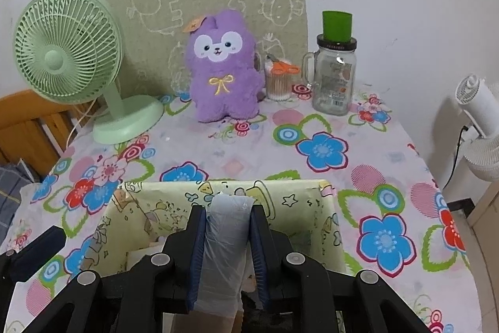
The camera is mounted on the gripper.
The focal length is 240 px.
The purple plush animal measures 11.7 centimeters across.
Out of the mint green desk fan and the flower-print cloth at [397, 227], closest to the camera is the flower-print cloth.
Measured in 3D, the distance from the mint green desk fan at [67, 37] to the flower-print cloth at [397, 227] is 51.8 centimeters.
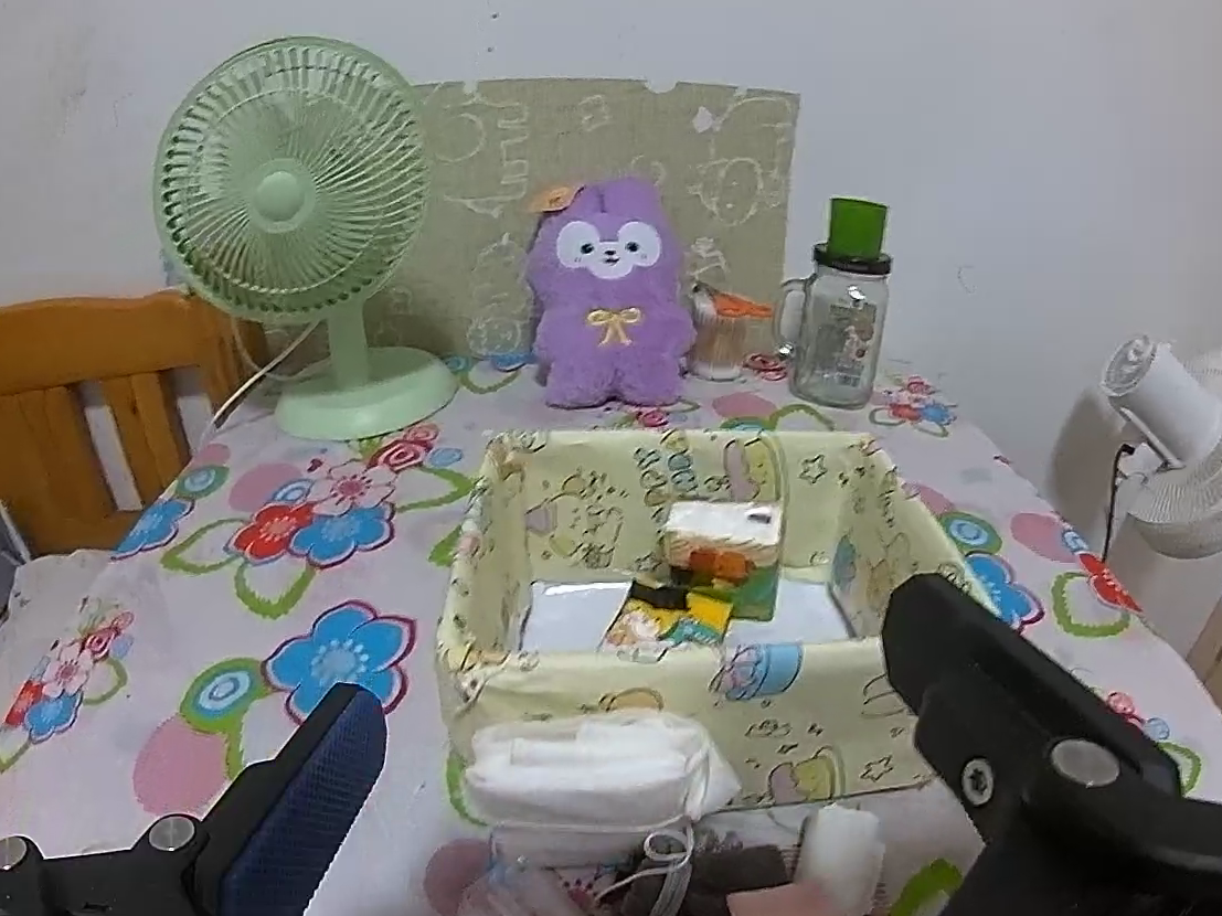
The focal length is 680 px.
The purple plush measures 12.1 centimeters across.
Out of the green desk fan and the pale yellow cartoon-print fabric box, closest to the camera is the pale yellow cartoon-print fabric box.
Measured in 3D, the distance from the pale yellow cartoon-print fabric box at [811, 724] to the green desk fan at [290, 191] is 43.3 centimeters.
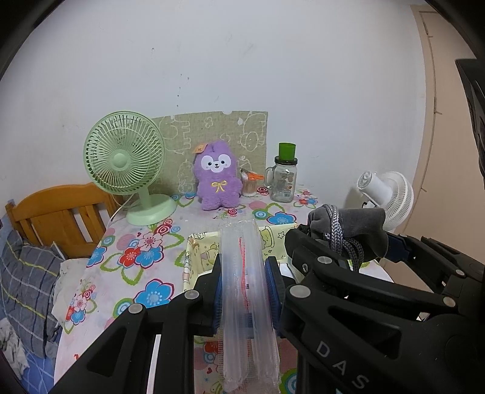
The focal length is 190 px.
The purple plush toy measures 11.6 centimeters across.
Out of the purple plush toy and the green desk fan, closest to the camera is the green desk fan.
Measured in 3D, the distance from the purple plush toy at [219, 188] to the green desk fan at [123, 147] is 29.1 centimeters.
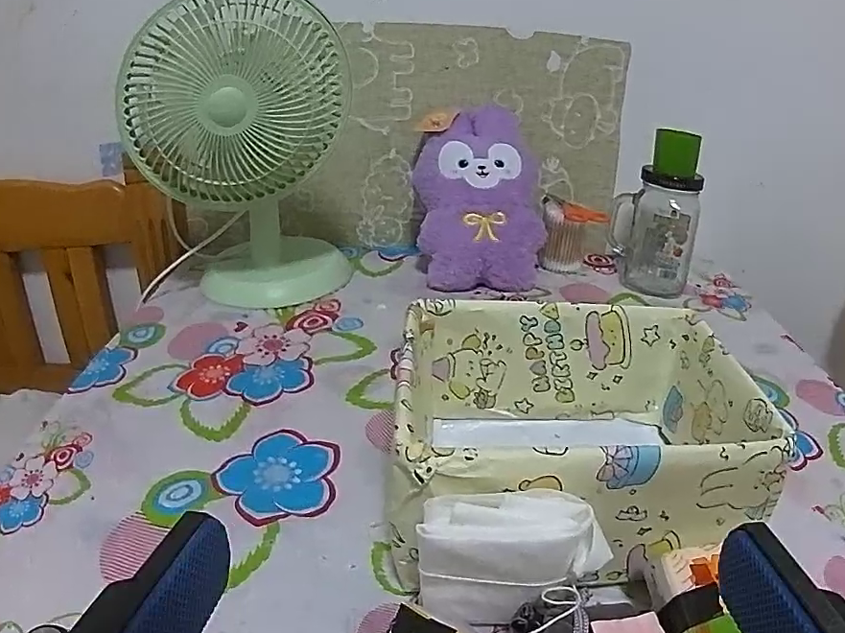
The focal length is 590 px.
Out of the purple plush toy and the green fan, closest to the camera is the green fan.
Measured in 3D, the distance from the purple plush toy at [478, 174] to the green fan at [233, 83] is 27.9 centimeters.
